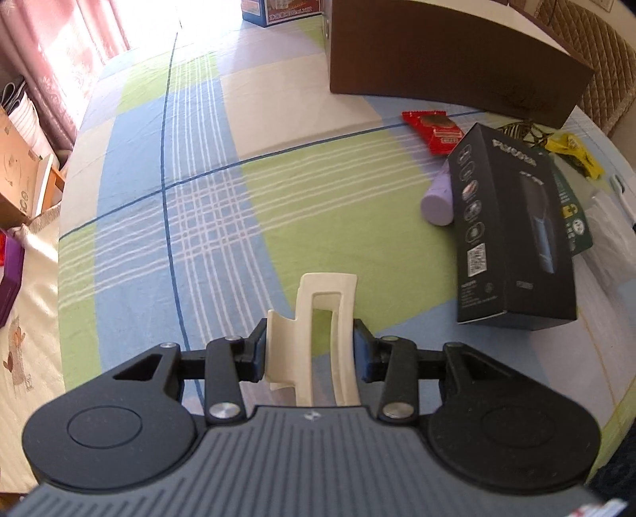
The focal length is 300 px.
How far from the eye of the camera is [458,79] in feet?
0.845

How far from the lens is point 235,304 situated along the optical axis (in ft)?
0.621

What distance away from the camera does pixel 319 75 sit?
1.028ft

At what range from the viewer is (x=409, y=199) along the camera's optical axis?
228 millimetres

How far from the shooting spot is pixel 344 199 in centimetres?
22.9

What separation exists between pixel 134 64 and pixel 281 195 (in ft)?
1.422

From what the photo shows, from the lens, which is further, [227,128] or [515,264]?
[227,128]

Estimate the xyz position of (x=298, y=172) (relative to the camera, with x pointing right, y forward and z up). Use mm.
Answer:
(-12, 242, 68)

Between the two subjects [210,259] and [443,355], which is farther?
[210,259]

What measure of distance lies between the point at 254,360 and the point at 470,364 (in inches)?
3.02

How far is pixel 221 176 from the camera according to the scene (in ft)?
0.792

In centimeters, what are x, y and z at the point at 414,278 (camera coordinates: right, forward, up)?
(7.1, 19.6, -1.7)

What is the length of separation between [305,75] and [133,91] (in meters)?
0.251

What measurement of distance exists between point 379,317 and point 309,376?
0.075 meters

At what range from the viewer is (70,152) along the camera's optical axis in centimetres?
107.2

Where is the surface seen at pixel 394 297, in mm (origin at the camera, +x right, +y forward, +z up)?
(54, 190, -29)

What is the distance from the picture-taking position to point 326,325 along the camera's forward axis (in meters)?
0.178

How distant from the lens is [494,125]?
281 mm

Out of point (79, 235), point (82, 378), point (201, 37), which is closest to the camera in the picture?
point (82, 378)

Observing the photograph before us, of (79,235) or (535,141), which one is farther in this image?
(535,141)

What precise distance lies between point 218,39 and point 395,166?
1.293 feet

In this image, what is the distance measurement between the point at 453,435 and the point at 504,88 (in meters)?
0.368

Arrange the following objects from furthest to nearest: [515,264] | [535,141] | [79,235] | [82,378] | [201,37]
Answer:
[201,37] → [535,141] → [79,235] → [82,378] → [515,264]
